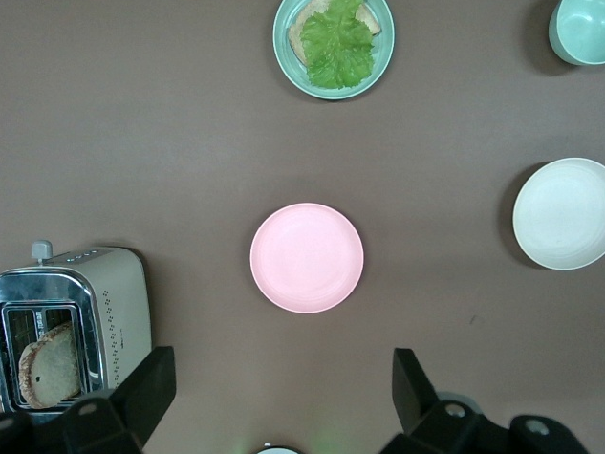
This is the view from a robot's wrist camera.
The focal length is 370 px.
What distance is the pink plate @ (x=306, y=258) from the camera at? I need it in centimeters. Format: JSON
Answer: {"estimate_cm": 67.0}
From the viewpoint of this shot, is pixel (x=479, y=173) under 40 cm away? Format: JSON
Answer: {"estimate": false}
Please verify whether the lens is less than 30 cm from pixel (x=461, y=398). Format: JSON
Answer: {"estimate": false}
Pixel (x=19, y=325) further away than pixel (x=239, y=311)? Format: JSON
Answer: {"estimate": false}
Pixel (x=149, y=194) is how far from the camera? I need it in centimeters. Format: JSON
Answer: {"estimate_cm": 65.8}
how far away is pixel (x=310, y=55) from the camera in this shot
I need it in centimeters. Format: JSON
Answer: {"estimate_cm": 59.7}
